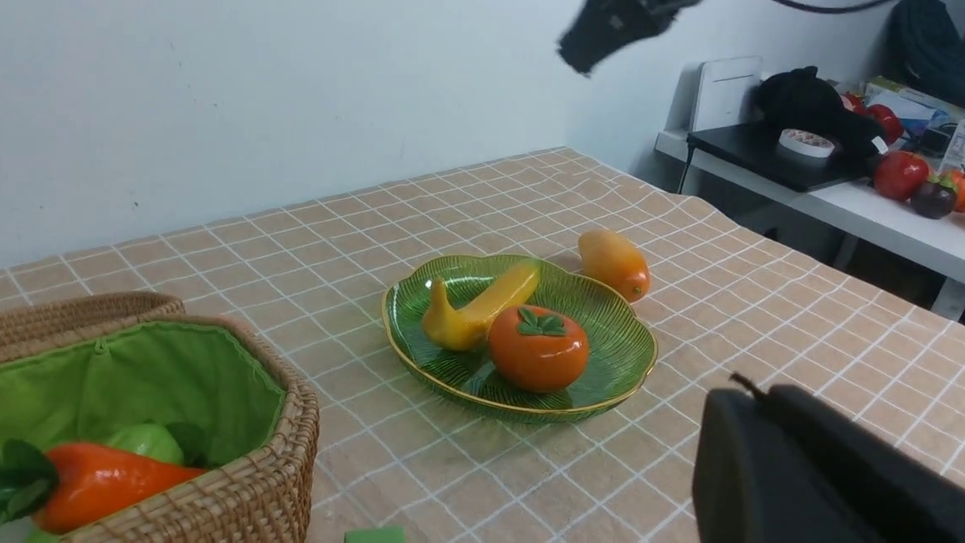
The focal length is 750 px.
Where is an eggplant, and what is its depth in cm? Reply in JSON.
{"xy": [931, 201], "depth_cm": 127.4}
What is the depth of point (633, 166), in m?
1.472
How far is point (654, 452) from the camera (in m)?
0.639
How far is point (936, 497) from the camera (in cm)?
8.3
